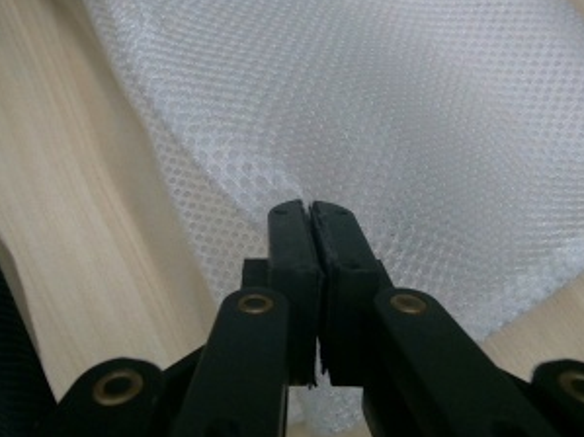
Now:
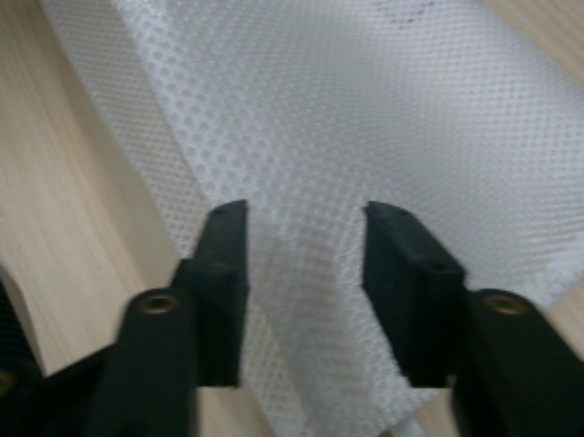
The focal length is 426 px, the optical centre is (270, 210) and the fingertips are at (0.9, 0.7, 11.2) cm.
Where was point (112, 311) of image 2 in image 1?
[108, 279]
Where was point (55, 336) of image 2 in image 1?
[48, 304]
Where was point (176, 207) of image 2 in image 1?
[183, 172]
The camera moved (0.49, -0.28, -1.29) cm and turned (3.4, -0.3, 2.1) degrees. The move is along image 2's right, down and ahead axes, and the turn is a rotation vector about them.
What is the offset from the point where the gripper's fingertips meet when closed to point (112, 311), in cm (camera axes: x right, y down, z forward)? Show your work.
Match in image 1: (108, 279)
Lens distortion: small
With the camera's turn undone = (108, 279) rotated by (-3.4, 0.3, -2.1) degrees = (112, 311)
Parallax in x = 112 - 112 = 0 px, too small to triangulate
Depth by eye ≈ 17.6 cm
Right of the camera = (x - centre x) · depth / focal length = (112 - 270) · 17.6 / 426 = -6.5 cm
Down from the camera = (y - centre y) · depth / focal length = (311 - 210) · 17.6 / 426 = 4.2 cm
From the fingertips = (right, down, depth) - fingertips = (-6.5, 4.2, 17.6) - (0.9, 0.7, 11.2) = (-7.4, 3.5, 6.4) cm
Would closing now pinch that exact spot? no
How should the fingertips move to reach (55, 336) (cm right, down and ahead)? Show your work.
Match in image 1: (48, 304)
Lens distortion: small
With the camera's turn undone = (48, 304) rotated by (-3.4, 0.3, -2.1) degrees = (51, 339)
Parallax in x = 51 - 55 = -4 px, too small to triangulate
Depth by eye ≈ 17.3 cm
Right of the camera = (x - centre x) · depth / focal length = (55 - 270) · 17.3 / 426 = -8.7 cm
Down from the camera = (y - centre y) · depth / focal length = (336 - 210) · 17.3 / 426 = 5.1 cm
From the fingertips = (right, down, depth) - fingertips = (-8.7, 5.1, 17.3) - (0.9, 0.7, 11.2) = (-9.6, 4.4, 6.1) cm
Would closing now pinch that exact spot? no
